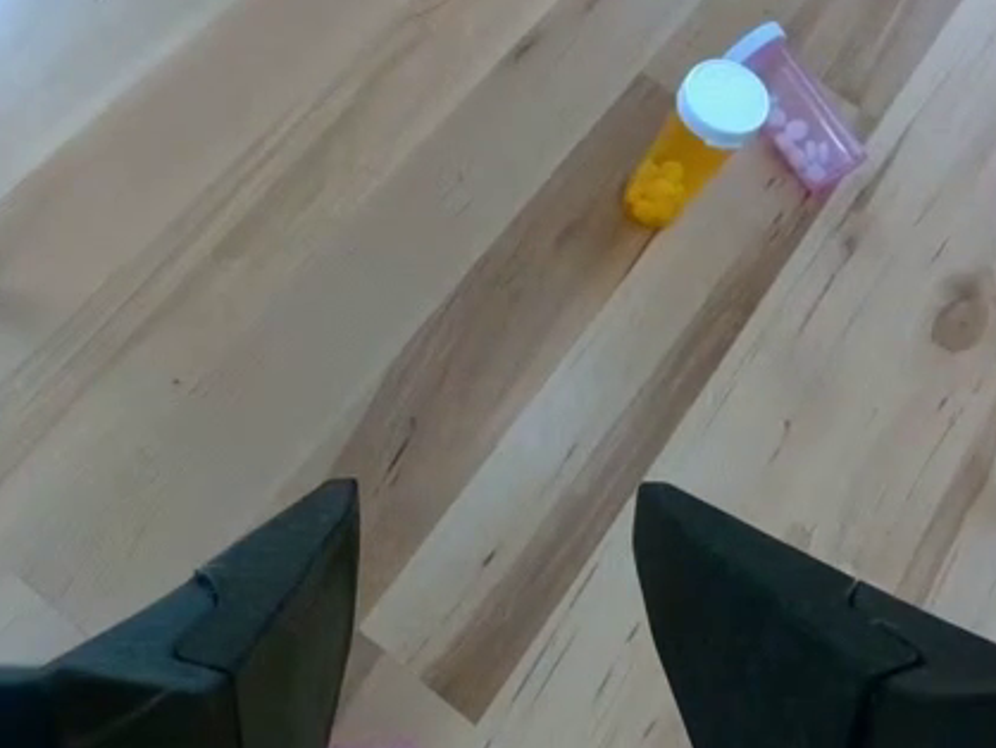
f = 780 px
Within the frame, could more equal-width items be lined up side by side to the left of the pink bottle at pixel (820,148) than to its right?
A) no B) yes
B) yes
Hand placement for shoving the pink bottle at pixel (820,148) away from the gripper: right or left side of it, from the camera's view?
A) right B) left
B) left
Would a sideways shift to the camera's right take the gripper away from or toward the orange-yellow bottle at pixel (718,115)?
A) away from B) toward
B) toward
